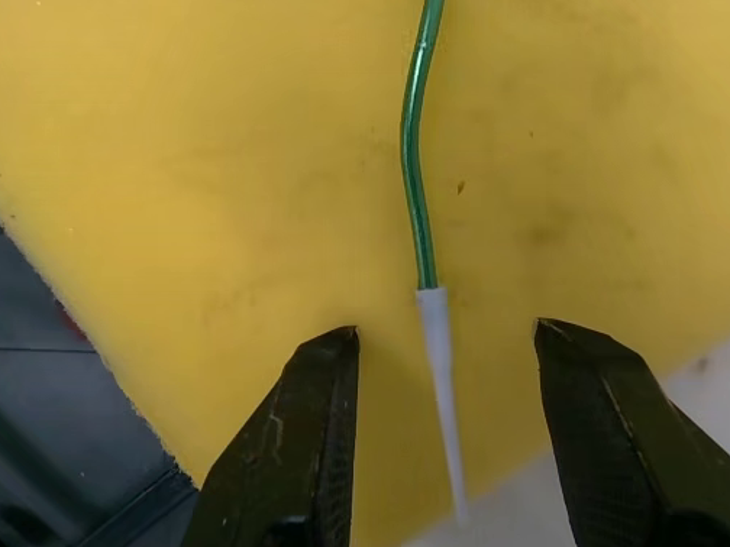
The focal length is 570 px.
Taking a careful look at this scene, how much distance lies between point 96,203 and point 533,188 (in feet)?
0.249

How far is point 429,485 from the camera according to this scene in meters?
0.104

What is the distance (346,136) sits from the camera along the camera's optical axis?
0.317 ft

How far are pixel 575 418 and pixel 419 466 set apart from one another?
34mm

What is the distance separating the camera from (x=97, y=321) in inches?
3.96

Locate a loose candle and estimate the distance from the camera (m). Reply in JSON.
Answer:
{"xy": [416, 154], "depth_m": 0.096}

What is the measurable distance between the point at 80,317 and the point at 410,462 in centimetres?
6.4

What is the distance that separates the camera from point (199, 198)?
0.098m

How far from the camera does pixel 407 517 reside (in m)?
0.104

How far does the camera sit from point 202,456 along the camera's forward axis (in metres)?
0.102

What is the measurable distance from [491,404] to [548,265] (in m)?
0.028

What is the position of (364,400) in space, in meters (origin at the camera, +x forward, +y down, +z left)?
(0.101, 0.023, 0.000)

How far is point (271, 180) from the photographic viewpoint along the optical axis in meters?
0.098

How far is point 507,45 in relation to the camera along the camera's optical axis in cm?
9.5

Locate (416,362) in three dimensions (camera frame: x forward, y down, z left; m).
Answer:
(0.101, 0.016, -0.009)
